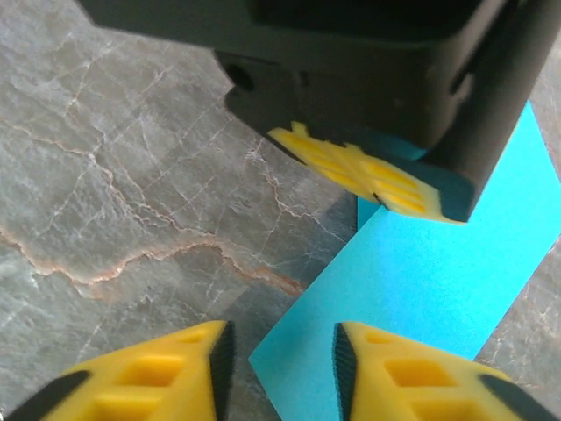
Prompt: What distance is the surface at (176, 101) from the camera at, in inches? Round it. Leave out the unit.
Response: 6

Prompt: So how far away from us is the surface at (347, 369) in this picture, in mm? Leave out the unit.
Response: 85

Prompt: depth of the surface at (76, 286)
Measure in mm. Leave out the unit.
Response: 112

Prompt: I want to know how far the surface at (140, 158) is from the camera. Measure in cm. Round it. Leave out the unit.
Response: 13

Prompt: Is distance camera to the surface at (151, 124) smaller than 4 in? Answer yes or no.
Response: no

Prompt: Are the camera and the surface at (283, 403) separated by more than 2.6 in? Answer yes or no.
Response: yes

